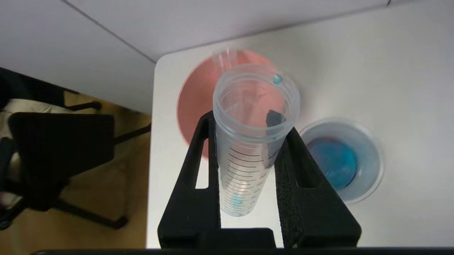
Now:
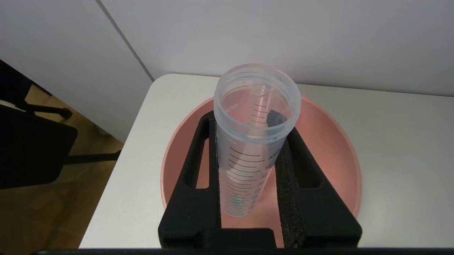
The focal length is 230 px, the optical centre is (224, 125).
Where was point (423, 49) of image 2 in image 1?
out of view
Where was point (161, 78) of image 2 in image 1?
[161, 60]
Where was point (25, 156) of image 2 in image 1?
[86, 146]
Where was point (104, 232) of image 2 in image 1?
[159, 171]
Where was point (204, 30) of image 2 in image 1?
[173, 21]
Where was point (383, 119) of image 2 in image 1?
[321, 44]
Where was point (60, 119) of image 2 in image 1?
[94, 111]
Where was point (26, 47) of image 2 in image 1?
[57, 68]
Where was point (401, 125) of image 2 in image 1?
[334, 45]
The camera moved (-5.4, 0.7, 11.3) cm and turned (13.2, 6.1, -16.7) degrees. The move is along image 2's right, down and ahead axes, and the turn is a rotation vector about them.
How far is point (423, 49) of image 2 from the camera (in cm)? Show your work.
In image 1: out of view, so can't triangulate
Estimated depth: about 20.7 cm
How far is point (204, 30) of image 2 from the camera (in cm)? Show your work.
In image 1: (173, 21)
Lens distortion: small
Corrected for the turn = (173, 21) rotated by (-13.2, -6.1, 16.7) degrees = (175, 65)
Parallax in y = 65 - 30 = 35 px
Pixels from centre = 65 - 125 = -60 px
Depth = (focal length * move down - pixels from centre * move ahead) / parallax = (230 * 0.7 - (-60) * 11.3) / 35 = (161 - (-678)) / 35 = 839 / 35 = 24.0 cm
